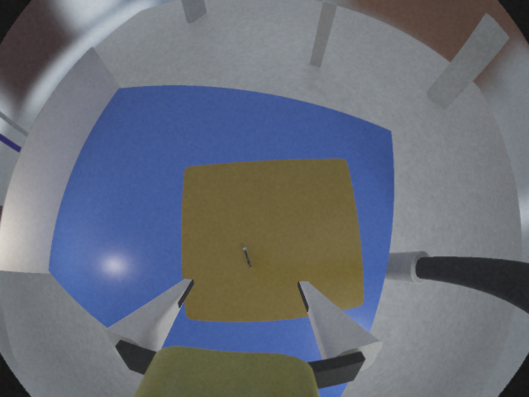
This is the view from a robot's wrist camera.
- In the gripper's frame of reference, is the spot at pixel (x=150, y=291) up or down from the jaws' axis, and how much? Spell it out.
- Down: eighteen centimetres.
- In the gripper's frame of reference, is the spot at pixel (x=285, y=179) up or down from the jaws' axis, and how much? Spell it out.
- Up: eight centimetres.
- Does the end effector need a leftward or rightward shift to align with the spot at pixel (x=183, y=217)?
- Left.
- For the next grasp on the spot at pixel (x=150, y=291), shift left or shift right?
- Left.
- distance from fingertips to the bolt? Spell it out.
- Twenty-six centimetres.
